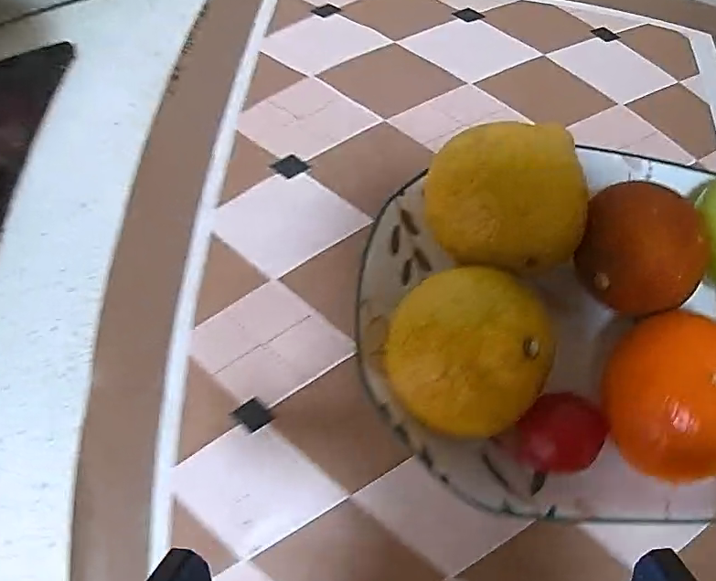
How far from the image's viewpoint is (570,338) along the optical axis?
0.223 metres

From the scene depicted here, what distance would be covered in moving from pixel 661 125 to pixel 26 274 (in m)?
0.354

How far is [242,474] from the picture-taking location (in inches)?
8.70

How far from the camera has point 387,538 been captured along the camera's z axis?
0.207 metres

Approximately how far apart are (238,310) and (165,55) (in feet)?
0.610

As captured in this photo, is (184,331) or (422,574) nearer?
(422,574)

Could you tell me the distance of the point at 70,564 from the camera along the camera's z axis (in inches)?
8.32

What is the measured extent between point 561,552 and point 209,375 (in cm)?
16.7

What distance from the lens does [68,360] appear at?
0.248 m

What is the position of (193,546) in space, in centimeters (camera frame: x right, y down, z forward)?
(-7.2, 10.4, 21.1)

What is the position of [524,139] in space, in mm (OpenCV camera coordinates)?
(58, -56, 192)

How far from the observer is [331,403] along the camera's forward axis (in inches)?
9.01

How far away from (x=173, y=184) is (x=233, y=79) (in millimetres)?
74

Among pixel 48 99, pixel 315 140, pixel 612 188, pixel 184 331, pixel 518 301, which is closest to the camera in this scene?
pixel 518 301

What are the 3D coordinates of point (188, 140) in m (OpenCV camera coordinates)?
(-0.091, -0.083, 0.287)

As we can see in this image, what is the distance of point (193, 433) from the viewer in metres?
0.229

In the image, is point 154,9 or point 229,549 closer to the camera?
point 229,549

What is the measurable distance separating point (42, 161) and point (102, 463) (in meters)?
0.188

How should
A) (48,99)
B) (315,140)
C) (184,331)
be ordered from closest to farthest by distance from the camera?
(184,331) → (315,140) → (48,99)

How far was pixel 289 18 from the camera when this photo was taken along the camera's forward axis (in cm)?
31.7

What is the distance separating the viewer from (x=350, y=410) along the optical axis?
0.745ft

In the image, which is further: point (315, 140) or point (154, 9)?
point (154, 9)

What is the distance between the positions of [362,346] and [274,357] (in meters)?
0.050
